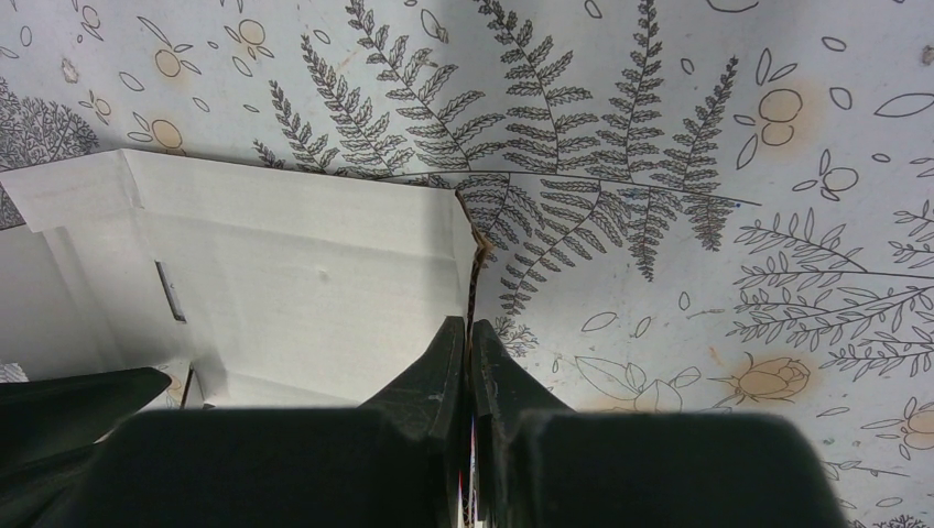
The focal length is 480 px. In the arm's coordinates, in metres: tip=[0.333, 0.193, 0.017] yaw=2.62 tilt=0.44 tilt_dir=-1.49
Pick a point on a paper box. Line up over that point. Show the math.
Paper box: pixel (280, 277)
Going straight down, the gripper lands at: (479, 305)
Gap right in the picture ≈ -0.075 m
Gap up in the picture ≈ 0.001 m
Picture right, in the arm's axes = (cos(yaw), sin(yaw)) = (cos(2.62), sin(2.62)) = (-0.867, 0.498)
Picture up, in the arm's axes = (-sin(yaw), cos(yaw)) = (-0.498, -0.867)
Move = gap right * picture right + gap up * picture up = -0.075 * (-0.867, 0.498) + 0.001 * (-0.498, -0.867) = (0.065, -0.038) m
Target = tip + move = (0.333, 0.193) + (0.065, -0.038) = (0.398, 0.155) m
Length of the move = sqrt(0.065^2 + (-0.038)^2) = 0.075 m
Already lined up (within 0.02 m)? 0.075 >= 0.02, so no
